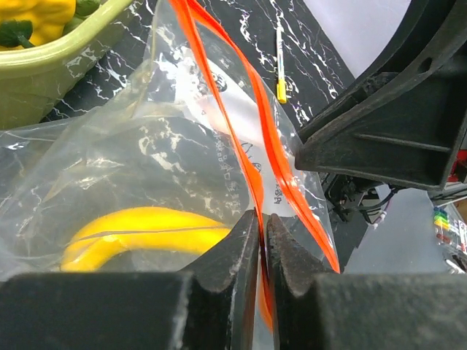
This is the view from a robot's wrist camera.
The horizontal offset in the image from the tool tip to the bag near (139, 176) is 10.0 cm to the left.
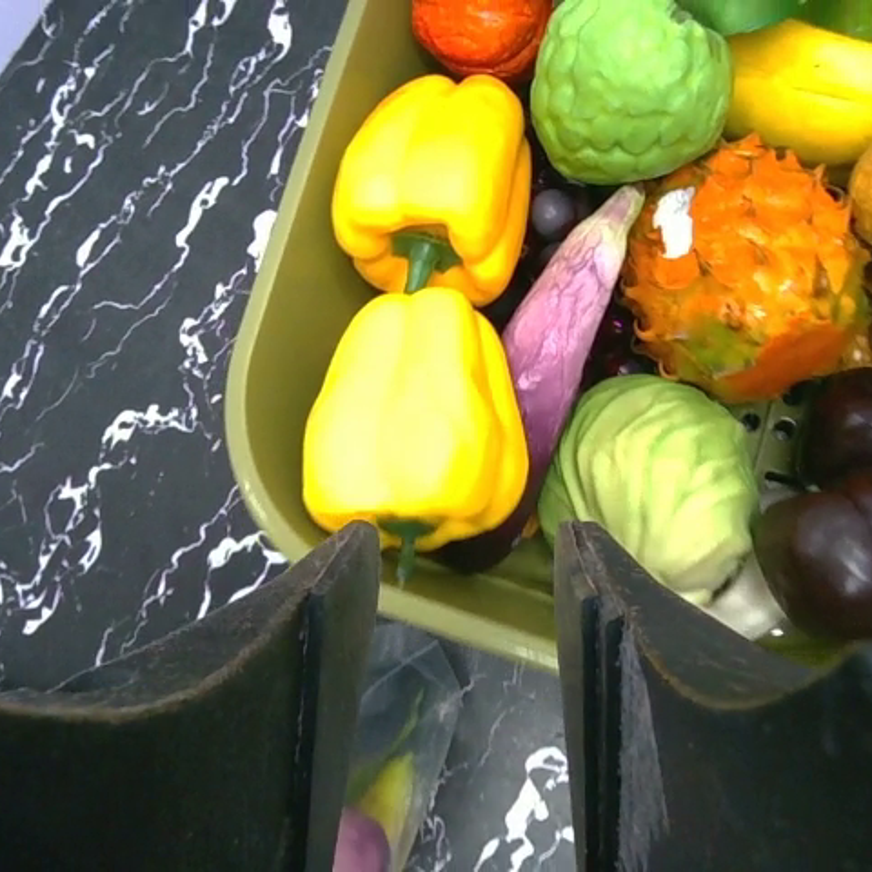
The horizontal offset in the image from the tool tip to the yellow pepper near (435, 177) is 1.4 cm to the left.
